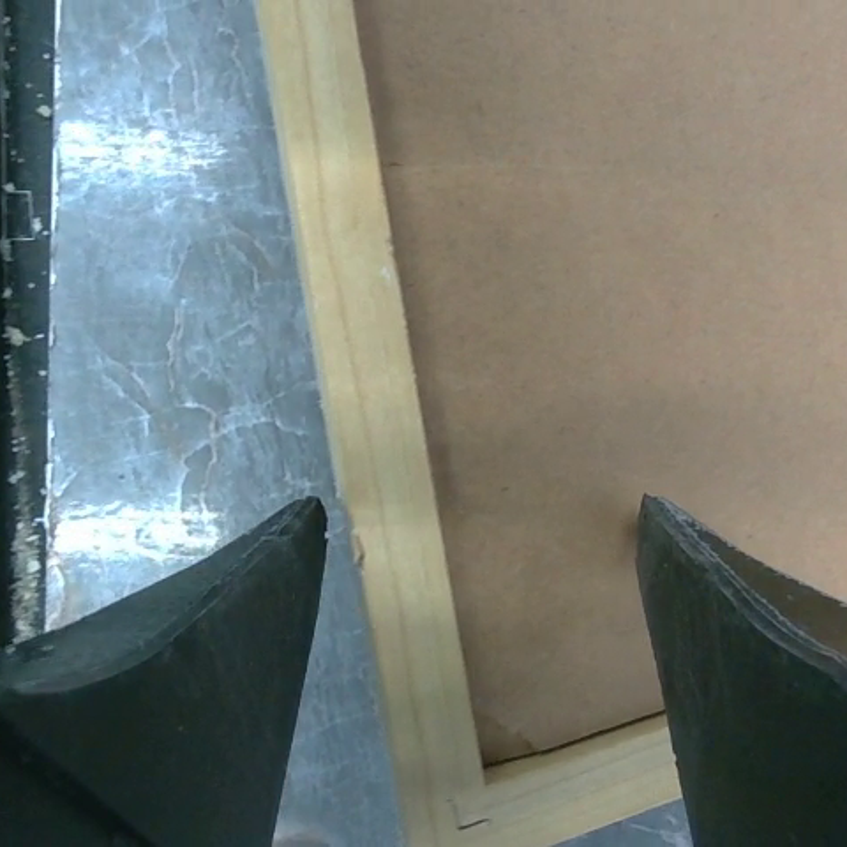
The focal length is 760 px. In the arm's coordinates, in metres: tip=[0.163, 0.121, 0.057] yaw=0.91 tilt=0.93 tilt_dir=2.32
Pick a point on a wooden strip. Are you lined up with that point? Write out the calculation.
Wooden strip: at (440, 733)
Going straight down, the gripper lands at: (452, 502)
Error right in the image ~ -0.005 m
Error up in the image ~ -0.051 m
Image right, in the arm's axes = (cos(yaw), sin(yaw)) = (cos(0.91), sin(0.91)) = (0.614, 0.790)
Image up, in the arm's axes = (-sin(yaw), cos(yaw)) = (-0.790, 0.614)
Move = error right * image right + error up * image up = -0.005 * (0.614, 0.790) + (-0.051) * (-0.790, 0.614) = (0.037, -0.035) m
New position = tip + move = (0.163, 0.121) + (0.037, -0.035) = (0.200, 0.086) m
Distance to move = sqrt(0.037**2 + (-0.035)**2) = 0.051 m
Lined up (within 0.02 m)? 0.051 >= 0.02, so no
